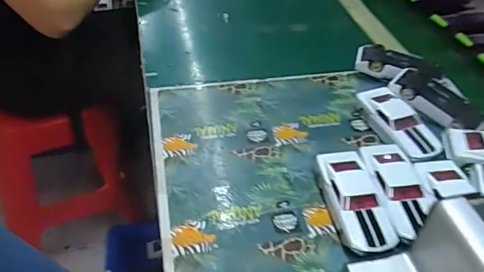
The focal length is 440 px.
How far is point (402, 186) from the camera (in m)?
0.48
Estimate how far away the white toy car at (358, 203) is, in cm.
48.3
